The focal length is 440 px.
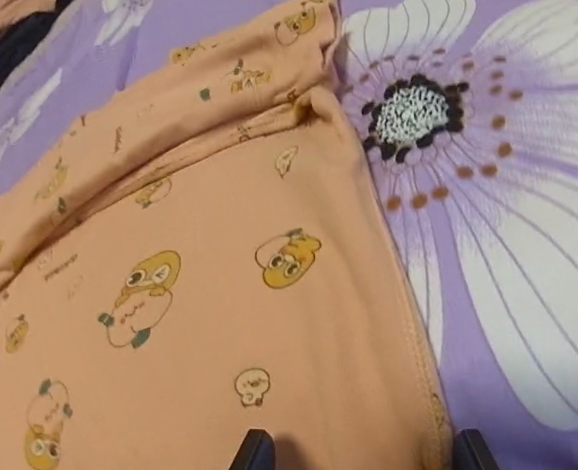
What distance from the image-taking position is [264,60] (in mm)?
252

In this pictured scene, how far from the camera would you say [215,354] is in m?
0.15

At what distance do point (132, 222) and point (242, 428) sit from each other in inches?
5.21

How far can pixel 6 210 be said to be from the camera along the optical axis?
0.34 m

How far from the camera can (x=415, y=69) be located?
0.19 metres

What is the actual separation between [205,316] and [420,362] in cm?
8.0

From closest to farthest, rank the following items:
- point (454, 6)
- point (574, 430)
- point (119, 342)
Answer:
1. point (574, 430)
2. point (119, 342)
3. point (454, 6)

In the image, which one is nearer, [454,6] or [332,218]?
[332,218]

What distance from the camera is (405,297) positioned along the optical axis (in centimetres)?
12.3

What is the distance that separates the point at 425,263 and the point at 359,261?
21mm

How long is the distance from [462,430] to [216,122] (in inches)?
7.59

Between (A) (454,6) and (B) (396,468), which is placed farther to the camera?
(A) (454,6)

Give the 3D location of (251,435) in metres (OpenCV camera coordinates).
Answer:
(-0.011, 0.052, 0.106)

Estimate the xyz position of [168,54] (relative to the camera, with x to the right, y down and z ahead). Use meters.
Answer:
(-0.117, -0.174, 0.380)

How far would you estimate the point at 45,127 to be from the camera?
49.2 centimetres

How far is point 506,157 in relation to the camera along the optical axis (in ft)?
0.46

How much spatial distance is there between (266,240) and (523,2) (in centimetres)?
19.9

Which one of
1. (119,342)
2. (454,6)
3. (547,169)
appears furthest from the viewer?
(454,6)

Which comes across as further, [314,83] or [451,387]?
[314,83]

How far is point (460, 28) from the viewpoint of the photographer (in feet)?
0.67

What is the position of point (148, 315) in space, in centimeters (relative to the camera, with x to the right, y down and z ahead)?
(-5.9, 3.1, 17.3)

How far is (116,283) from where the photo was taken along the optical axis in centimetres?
19.7

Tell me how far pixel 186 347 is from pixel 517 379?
0.11 meters
